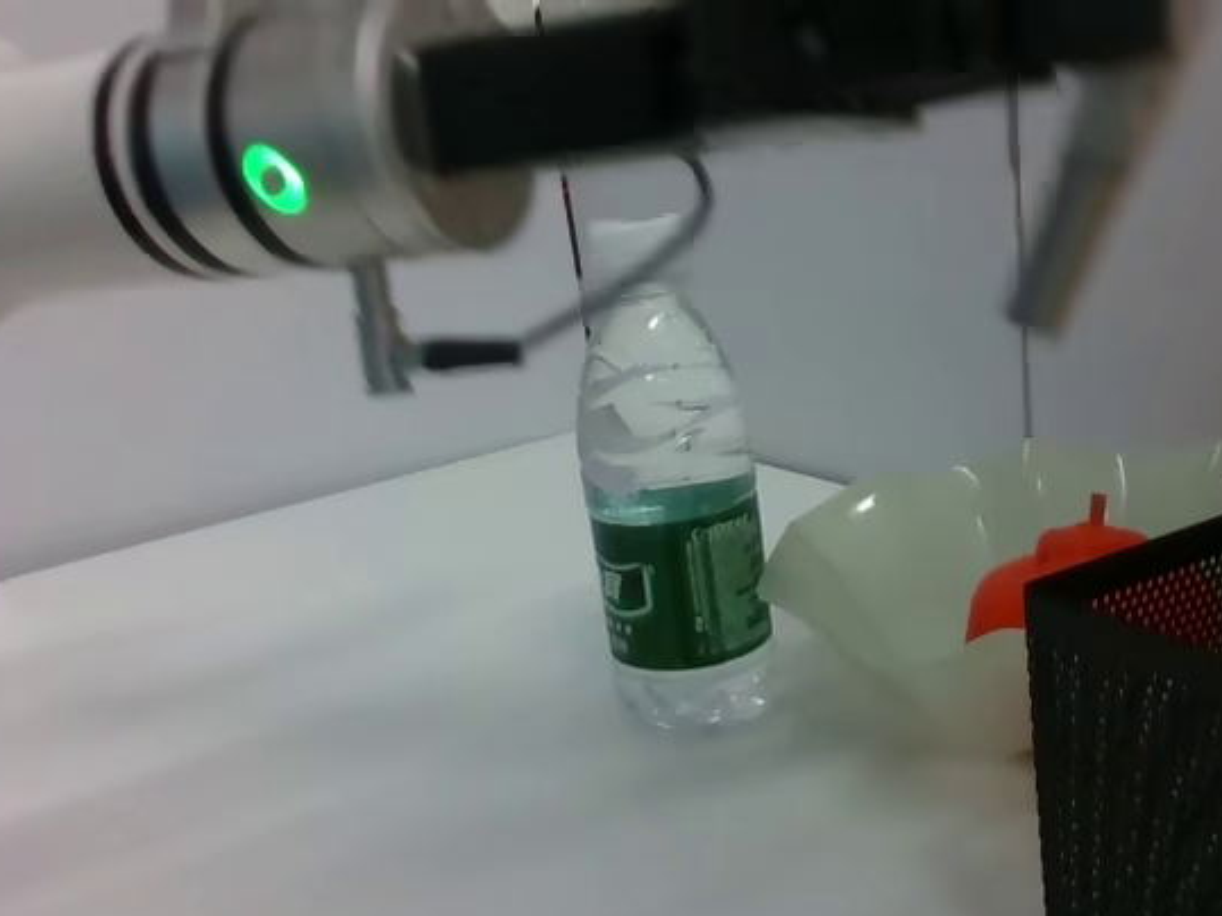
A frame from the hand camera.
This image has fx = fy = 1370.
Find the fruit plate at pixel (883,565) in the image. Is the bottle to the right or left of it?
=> left
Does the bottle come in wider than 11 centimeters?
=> no
